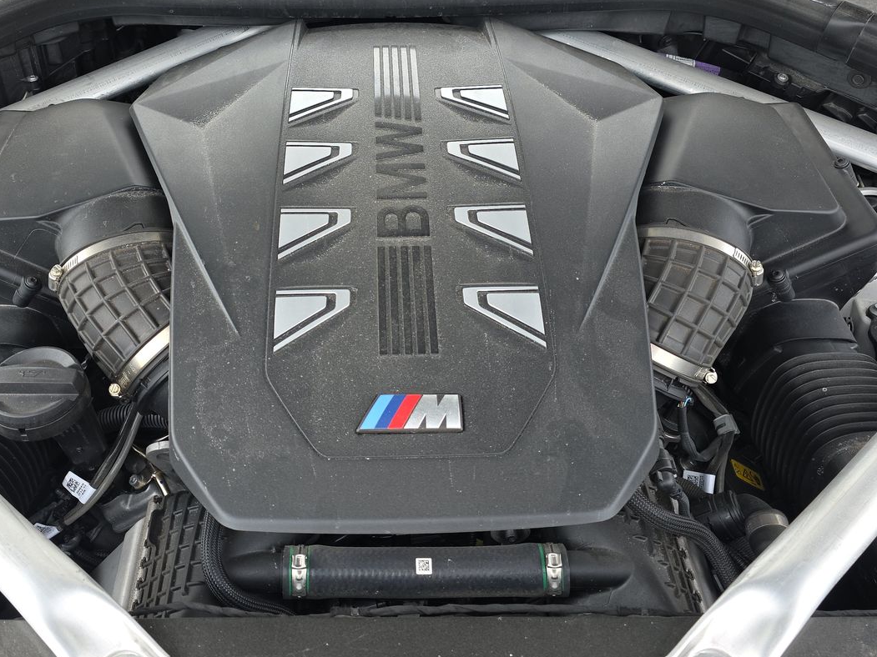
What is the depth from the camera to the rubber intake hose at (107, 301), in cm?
76.0
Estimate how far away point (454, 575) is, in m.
0.621
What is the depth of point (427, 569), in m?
0.621
